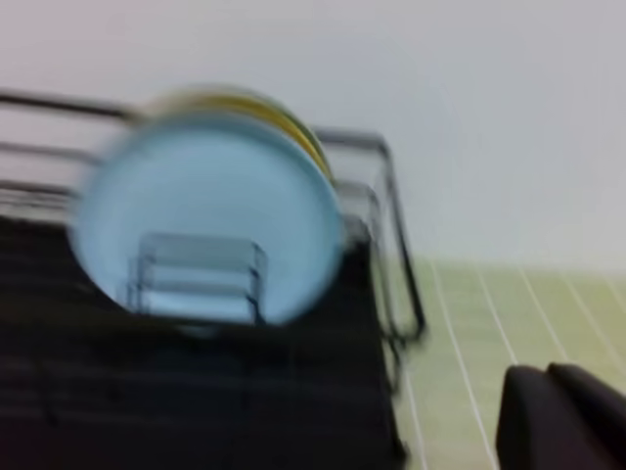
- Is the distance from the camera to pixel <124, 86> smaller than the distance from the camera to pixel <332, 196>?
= No.
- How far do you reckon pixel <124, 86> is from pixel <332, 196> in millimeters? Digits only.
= 227
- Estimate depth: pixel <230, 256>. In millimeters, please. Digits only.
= 440
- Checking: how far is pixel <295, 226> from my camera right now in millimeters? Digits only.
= 427
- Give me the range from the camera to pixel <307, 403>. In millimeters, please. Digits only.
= 443
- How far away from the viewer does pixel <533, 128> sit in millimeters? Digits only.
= 486
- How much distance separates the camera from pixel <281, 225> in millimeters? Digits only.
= 428
